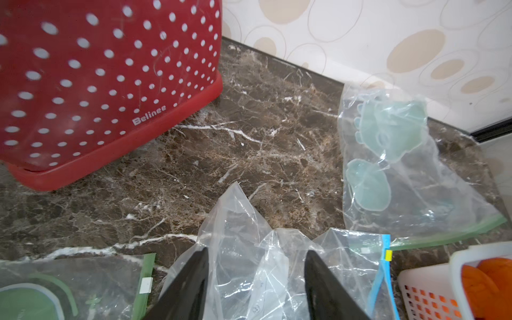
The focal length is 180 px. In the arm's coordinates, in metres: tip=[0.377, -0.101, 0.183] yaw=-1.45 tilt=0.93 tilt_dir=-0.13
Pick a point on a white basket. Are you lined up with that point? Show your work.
White basket: at (431, 286)
Spot straight below the gripper: (215, 251)
Gap right in the picture: about 0.291 m
Gap up in the picture: about -0.042 m
Picture right, in the arm's axes = (cos(yaw), sin(yaw)) = (cos(-1.45), sin(-1.45)) = (0.121, -0.993)
Picture up, in the arm's axes = (-sin(yaw), cos(yaw)) = (0.993, 0.121)
Move = gap right * picture right + gap up * picture up = 0.291 * (0.121, -0.993) + (-0.042) * (0.993, 0.121) = (-0.006, -0.294) m
Goal = tip + move = (0.377, -0.101) + (-0.006, -0.294) = (0.371, -0.395) m
Distance to move = sqrt((-0.006)^2 + (-0.294)^2) = 0.294 m
Lined up (within 0.02 m)? 0.294 >= 0.02, so no
